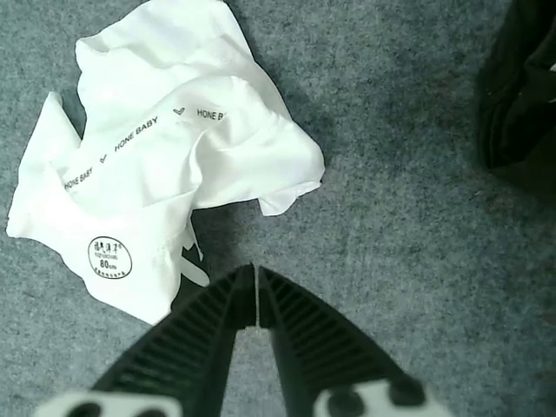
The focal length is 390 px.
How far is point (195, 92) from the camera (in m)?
0.202
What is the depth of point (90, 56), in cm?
23.8
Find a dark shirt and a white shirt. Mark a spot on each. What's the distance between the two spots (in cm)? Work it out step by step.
Dark shirt: pixel (520, 104), depth ≈ 21.4 cm
White shirt: pixel (175, 148), depth ≈ 18.8 cm
Offset across the image ≈ 18.4 cm
Depth offset = 21.4 − 18.8 = 2.6 cm
Total distance = √(offset across the image² + depth offset²) = √(18.4² + 2.6²) = 18.6 cm
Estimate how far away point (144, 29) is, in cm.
23.8
